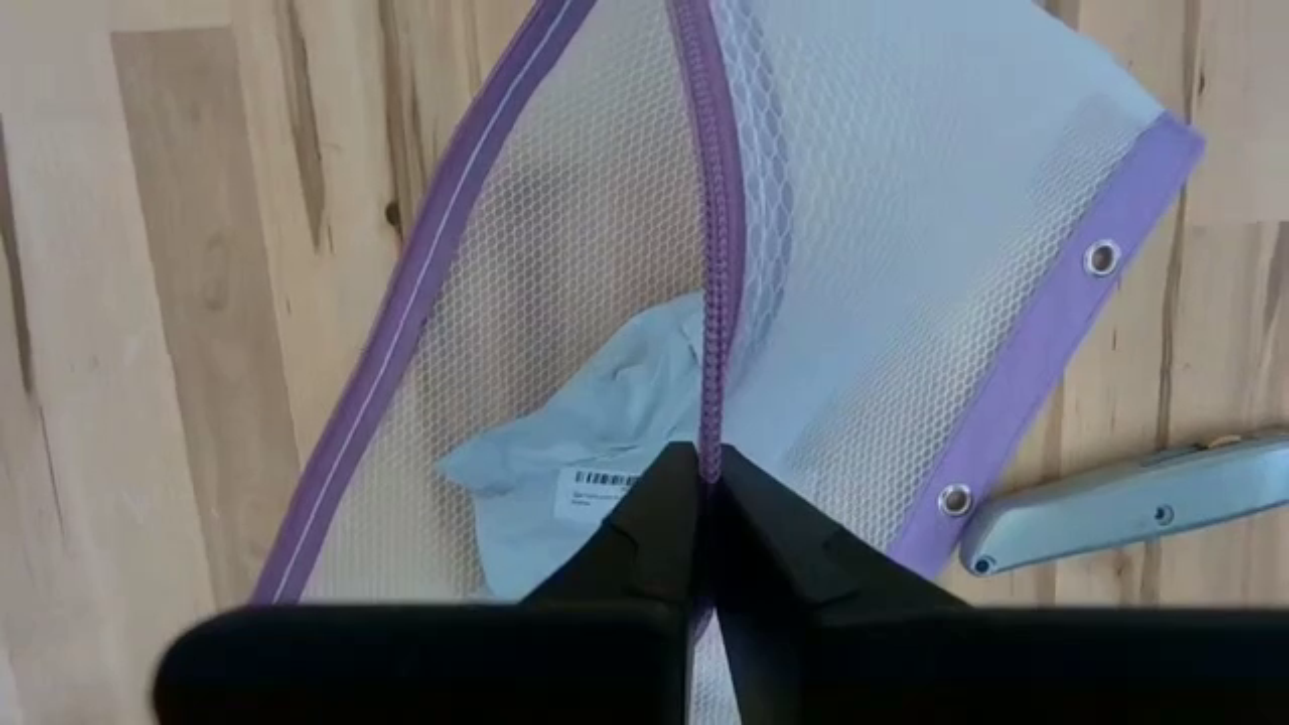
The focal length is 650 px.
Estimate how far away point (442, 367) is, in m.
0.251
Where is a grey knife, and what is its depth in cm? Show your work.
Pixel: (1128, 512)
Opposite edges: (1116, 461), (1134, 541)
Apparent span = √((1134 − 1116)² + (541 − 461)²) = 82 px
Actual span ≈ 3.1 cm
Distance = focal length × actual span / apparent span = 650 × 3.1 / 82 = 24.6 cm
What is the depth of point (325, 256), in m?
0.245
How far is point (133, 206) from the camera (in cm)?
24.1
